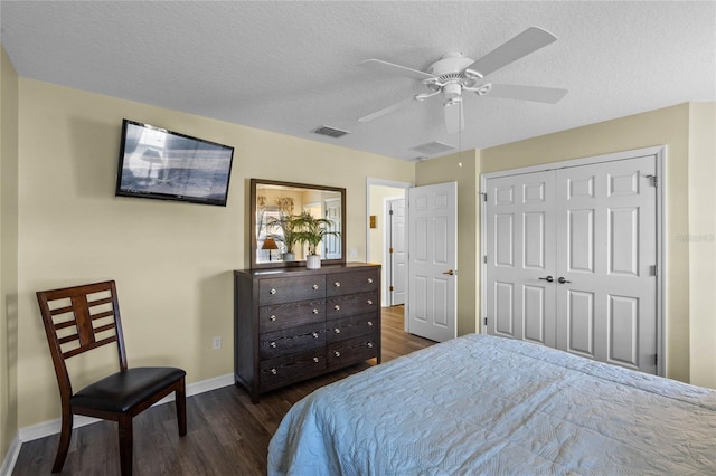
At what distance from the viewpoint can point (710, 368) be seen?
8.59ft

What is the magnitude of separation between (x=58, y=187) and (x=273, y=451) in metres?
2.34

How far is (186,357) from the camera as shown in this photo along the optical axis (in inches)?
113

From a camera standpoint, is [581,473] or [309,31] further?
[309,31]

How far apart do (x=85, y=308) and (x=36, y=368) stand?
1.92 ft

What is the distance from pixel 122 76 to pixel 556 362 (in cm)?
334

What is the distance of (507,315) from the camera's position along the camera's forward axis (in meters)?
3.81

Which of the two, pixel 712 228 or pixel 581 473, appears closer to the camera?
pixel 581 473

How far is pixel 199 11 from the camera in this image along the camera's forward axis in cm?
158

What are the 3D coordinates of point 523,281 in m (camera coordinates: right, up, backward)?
(1.85, -0.48, -3.68)

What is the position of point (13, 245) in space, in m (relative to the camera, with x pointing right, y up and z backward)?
(-2.21, -0.05, -2.11)

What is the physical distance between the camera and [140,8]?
5.10 feet

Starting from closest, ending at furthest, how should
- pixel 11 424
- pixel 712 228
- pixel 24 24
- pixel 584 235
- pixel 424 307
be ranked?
pixel 24 24 → pixel 11 424 → pixel 712 228 → pixel 584 235 → pixel 424 307

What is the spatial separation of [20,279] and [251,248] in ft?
5.22

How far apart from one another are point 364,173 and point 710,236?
128 inches

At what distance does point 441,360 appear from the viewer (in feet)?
6.48

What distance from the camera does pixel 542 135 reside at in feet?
11.5

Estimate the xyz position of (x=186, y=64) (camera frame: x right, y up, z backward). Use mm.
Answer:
(-1075, 1089, -2055)

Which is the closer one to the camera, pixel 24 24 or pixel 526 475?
pixel 526 475

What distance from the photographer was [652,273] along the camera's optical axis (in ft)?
9.29

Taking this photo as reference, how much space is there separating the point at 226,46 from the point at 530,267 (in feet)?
11.4

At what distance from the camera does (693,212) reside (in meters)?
2.66

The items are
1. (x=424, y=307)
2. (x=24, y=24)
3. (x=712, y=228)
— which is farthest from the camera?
(x=424, y=307)
